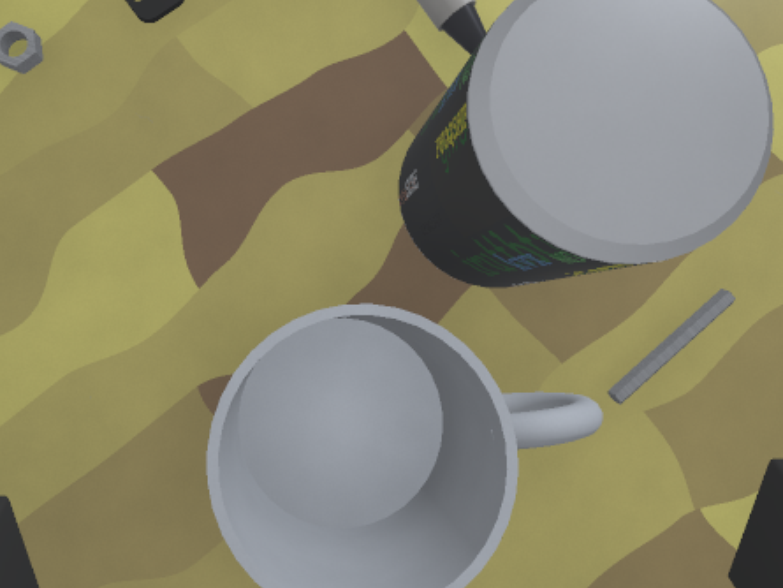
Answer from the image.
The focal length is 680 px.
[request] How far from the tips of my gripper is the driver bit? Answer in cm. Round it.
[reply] 20 centimeters
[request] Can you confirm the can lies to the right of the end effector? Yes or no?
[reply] yes
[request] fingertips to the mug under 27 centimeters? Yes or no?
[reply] yes
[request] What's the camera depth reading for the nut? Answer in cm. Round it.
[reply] 27 centimeters
